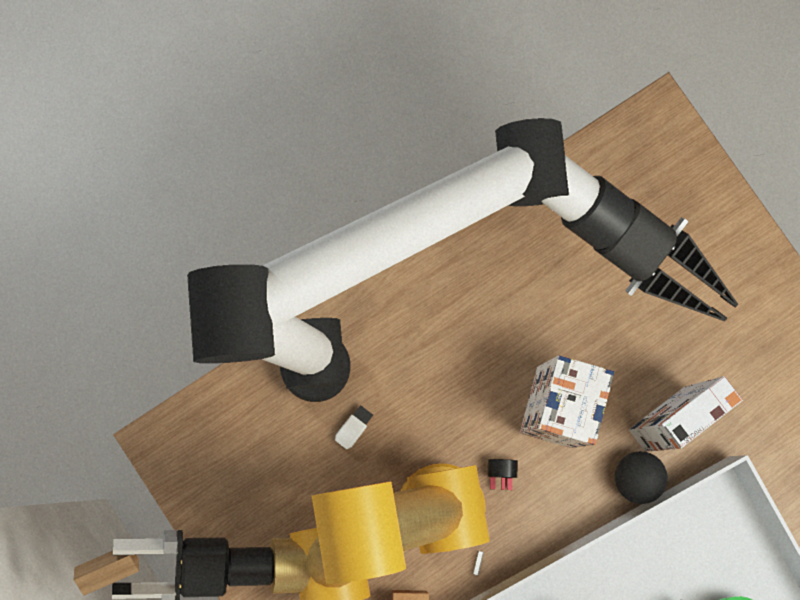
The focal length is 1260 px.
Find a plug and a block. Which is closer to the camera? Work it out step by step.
Plug: pixel (353, 427), depth ≈ 160.9 cm
Block: pixel (104, 571), depth ≈ 145.8 cm
Compare the depths: 145.8 < 160.9
Closer: block
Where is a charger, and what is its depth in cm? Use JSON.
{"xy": [502, 472], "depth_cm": 159.3}
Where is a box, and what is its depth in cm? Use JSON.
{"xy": [567, 402], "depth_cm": 148.2}
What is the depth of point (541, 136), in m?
1.251
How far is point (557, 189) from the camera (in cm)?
124.8
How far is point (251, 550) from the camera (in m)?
1.499
